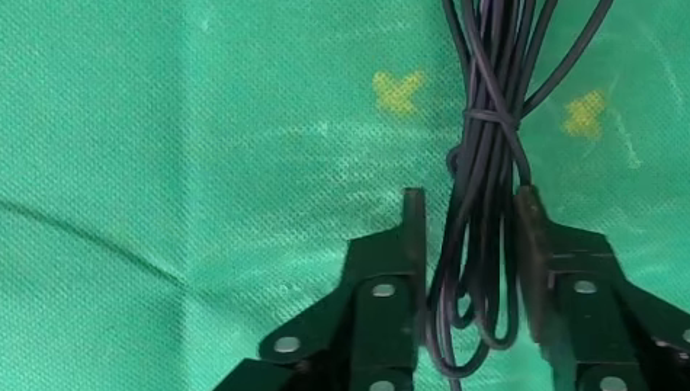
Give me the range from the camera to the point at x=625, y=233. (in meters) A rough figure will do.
Approximately 0.18 m

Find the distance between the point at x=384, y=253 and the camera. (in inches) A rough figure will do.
Approximately 5 in

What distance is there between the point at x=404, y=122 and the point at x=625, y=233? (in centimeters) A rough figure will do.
Approximately 7 cm

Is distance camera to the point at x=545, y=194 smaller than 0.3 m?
Yes

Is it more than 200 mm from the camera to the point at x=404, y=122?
No

